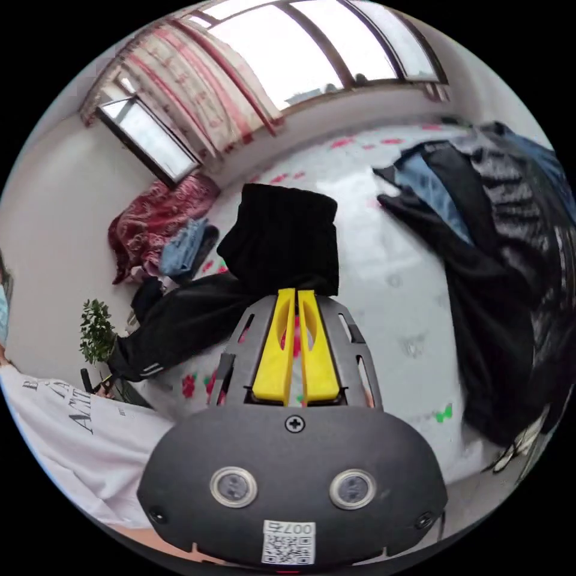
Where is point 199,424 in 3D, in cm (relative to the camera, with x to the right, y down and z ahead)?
(-3.0, 4.4, 4.2)

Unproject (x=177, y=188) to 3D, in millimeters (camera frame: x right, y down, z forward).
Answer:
(-1136, -1072, 1310)

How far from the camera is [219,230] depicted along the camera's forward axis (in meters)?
1.004

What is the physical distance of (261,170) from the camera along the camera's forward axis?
1386 mm

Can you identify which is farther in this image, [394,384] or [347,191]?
[347,191]

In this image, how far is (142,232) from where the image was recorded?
1.039 m

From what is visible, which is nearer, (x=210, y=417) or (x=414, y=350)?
(x=210, y=417)

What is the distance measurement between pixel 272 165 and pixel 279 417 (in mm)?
1802

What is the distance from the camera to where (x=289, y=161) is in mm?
1186

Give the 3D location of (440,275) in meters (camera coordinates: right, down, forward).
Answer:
(0.333, -0.041, 0.282)

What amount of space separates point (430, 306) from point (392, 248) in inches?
7.05

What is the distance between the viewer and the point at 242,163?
1.467 metres

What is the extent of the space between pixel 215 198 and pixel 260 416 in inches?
82.86

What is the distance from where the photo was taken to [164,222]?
1169 millimetres

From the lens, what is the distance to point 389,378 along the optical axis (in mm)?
249

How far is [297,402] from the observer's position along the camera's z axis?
0.972 feet

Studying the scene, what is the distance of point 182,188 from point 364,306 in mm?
1962

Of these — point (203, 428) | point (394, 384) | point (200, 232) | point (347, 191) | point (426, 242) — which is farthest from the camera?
point (200, 232)

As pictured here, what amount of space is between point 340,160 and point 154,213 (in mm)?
1549

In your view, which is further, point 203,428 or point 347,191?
point 347,191

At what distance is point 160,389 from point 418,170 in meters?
1.262

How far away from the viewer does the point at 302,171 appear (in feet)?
3.018

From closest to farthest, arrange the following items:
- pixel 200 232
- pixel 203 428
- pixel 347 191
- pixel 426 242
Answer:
pixel 203 428, pixel 426 242, pixel 347 191, pixel 200 232
